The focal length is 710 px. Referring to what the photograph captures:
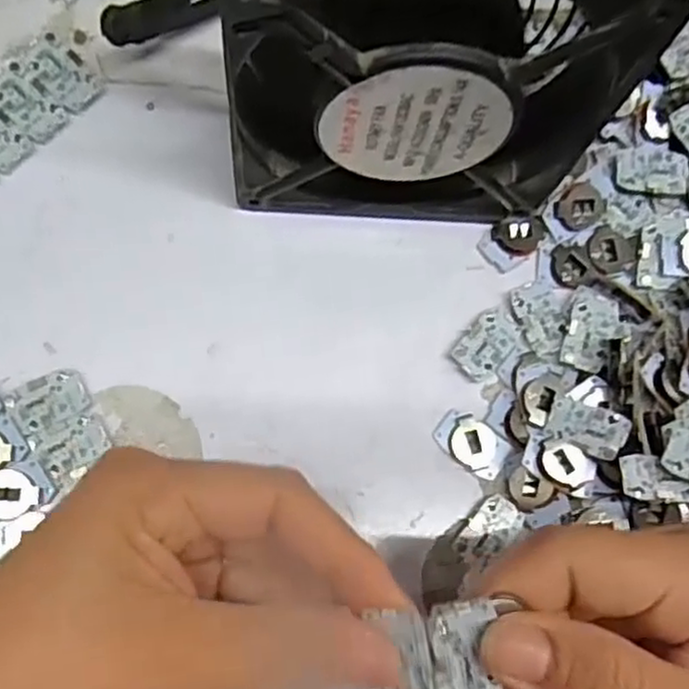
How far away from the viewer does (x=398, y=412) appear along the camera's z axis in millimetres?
286

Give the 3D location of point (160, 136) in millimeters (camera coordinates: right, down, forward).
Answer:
(-75, -80, 304)

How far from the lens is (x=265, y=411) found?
0.279 metres

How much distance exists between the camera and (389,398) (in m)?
0.287

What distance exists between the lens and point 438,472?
0.926 ft

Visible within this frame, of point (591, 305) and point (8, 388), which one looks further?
point (591, 305)

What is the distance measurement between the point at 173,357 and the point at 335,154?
0.314 feet

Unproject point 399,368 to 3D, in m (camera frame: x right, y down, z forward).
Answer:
(0.022, 0.012, 0.291)

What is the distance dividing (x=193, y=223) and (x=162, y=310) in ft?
0.124

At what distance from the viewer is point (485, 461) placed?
28.0cm

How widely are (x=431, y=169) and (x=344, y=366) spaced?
0.256 ft

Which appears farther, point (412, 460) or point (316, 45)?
point (412, 460)

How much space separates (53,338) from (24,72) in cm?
10.3

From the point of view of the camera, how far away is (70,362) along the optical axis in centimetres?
27.1

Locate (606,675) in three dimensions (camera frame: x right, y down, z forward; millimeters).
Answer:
(61, 77, 157)

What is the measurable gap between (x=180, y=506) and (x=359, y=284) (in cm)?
15.0

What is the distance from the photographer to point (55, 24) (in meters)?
0.306

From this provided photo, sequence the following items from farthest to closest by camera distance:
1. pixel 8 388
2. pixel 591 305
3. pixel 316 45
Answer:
pixel 591 305 → pixel 8 388 → pixel 316 45

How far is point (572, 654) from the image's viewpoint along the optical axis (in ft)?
0.528

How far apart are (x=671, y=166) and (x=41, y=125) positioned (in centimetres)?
25.4

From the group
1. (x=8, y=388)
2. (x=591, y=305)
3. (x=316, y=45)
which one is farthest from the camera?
(x=591, y=305)

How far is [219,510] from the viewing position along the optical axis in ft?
0.571

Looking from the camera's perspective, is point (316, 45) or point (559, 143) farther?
point (559, 143)
